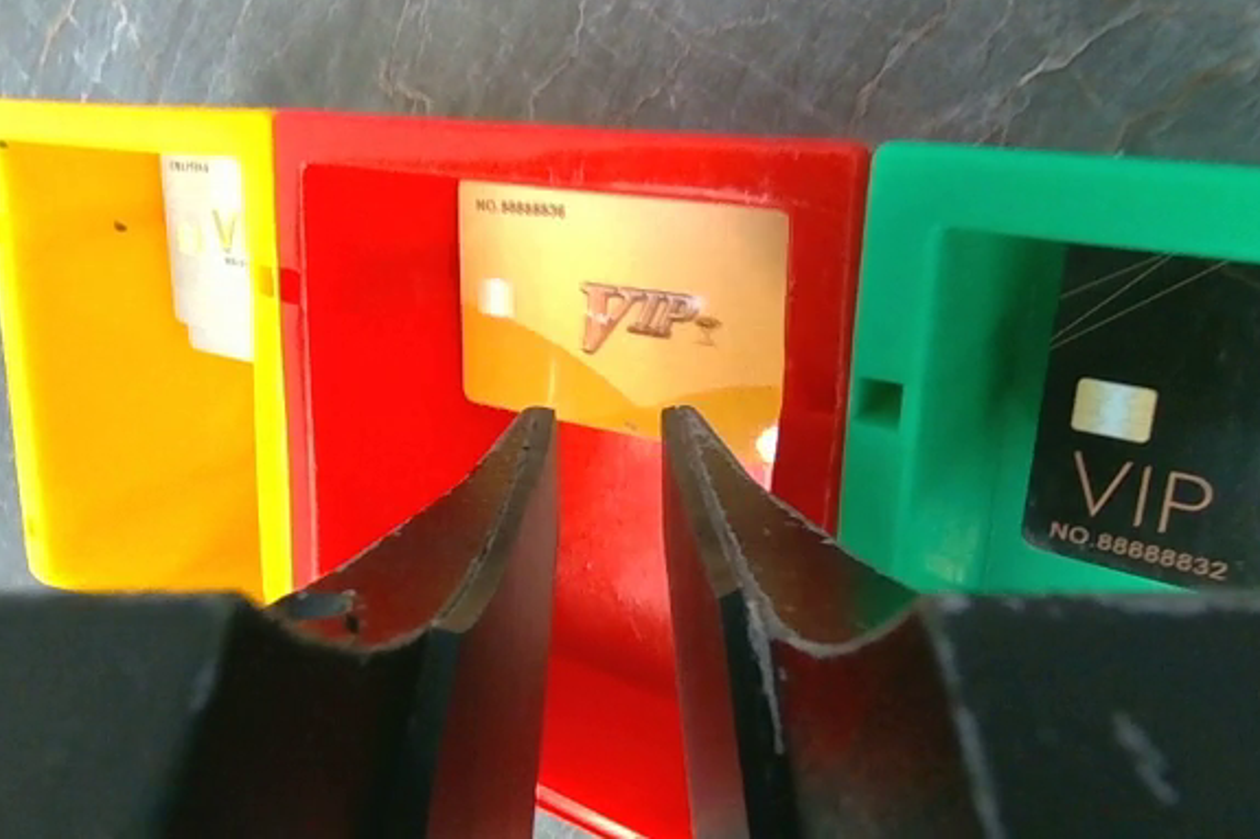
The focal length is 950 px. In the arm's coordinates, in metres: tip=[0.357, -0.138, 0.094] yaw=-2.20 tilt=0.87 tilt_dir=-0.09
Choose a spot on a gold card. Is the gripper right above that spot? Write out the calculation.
Gold card: at (623, 314)
Spot straight below the gripper: (735, 368)
Offset right in the picture ≈ -0.026 m
Offset up in the picture ≈ 0.009 m
Picture right, in the arm's axes = (cos(yaw), sin(yaw)) = (cos(-2.20), sin(-2.20)) = (-0.589, -0.808)
Picture up, in the arm's axes = (-sin(yaw), cos(yaw)) = (0.808, -0.589)
Move = offset right × picture right + offset up × picture up = -0.026 × (-0.589, -0.808) + 0.009 × (0.808, -0.589) = (0.023, 0.016) m
Goal = tip + move = (0.357, -0.138) + (0.023, 0.016) = (0.380, -0.122) m
Distance to move = √(0.023² + 0.016²) = 0.028 m
Lined up (within 0.02 m)? 0.028 ≥ 0.02, so no
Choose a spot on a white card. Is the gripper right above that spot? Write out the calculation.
White card: at (213, 226)
Spot straight below the gripper: (735, 368)
Offset right in the picture ≈ -0.165 m
Offset up in the picture ≈ 0.022 m
Picture right, in the arm's axes = (cos(yaw), sin(yaw)) = (cos(-2.20), sin(-2.20)) = (-0.589, -0.808)
Picture up, in the arm's axes = (-sin(yaw), cos(yaw)) = (0.808, -0.589)
Move = offset right × picture right + offset up × picture up = -0.165 × (-0.589, -0.808) + 0.022 × (0.808, -0.589) = (0.115, 0.120) m
Goal = tip + move = (0.357, -0.138) + (0.115, 0.120) = (0.472, -0.018) m
Distance to move = √(0.115² + 0.120²) = 0.166 m
Lined up (within 0.02 m)? 0.166 ≥ 0.02, so no
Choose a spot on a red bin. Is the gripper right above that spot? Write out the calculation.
Red bin: at (351, 338)
Spot straight below the gripper: (735, 368)
Offset right in the picture ≈ -0.076 m
Offset up in the picture ≈ 0.004 m
Picture right, in the arm's axes = (cos(yaw), sin(yaw)) = (cos(-2.20), sin(-2.20)) = (-0.589, -0.808)
Picture up, in the arm's axes = (-sin(yaw), cos(yaw)) = (0.808, -0.589)
Move = offset right × picture right + offset up × picture up = -0.076 × (-0.589, -0.808) + 0.004 × (0.808, -0.589) = (0.048, 0.059) m
Goal = tip + move = (0.357, -0.138) + (0.048, 0.059) = (0.405, -0.079) m
Distance to move = √(0.048² + 0.059²) = 0.076 m
Lined up (within 0.02 m)? 0.076 ≥ 0.02, so no
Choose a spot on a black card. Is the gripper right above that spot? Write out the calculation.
Black card: at (1206, 426)
Spot straight below the gripper: (735, 368)
Offset right in the picture ≈ 0.080 m
Offset up in the picture ≈ 0.002 m
Picture right, in the arm's axes = (cos(yaw), sin(yaw)) = (cos(-2.20), sin(-2.20)) = (-0.589, -0.808)
Picture up, in the arm's axes = (-sin(yaw), cos(yaw)) = (0.808, -0.589)
Move = offset right × picture right + offset up × picture up = 0.080 × (-0.589, -0.808) + 0.002 × (0.808, -0.589) = (-0.046, -0.066) m
Goal = tip + move = (0.357, -0.138) + (-0.046, -0.066) = (0.311, -0.204) m
Distance to move = √((-0.046)² + (-0.066)²) = 0.080 m
Lined up (within 0.02 m)? 0.080 ≥ 0.02, so no
